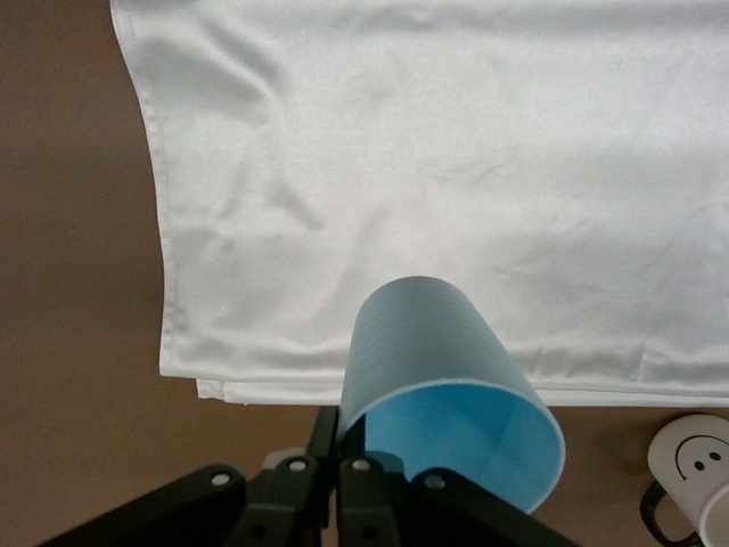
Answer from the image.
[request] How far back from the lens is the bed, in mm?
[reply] not in frame
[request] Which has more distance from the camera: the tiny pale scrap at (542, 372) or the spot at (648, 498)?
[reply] not in this picture
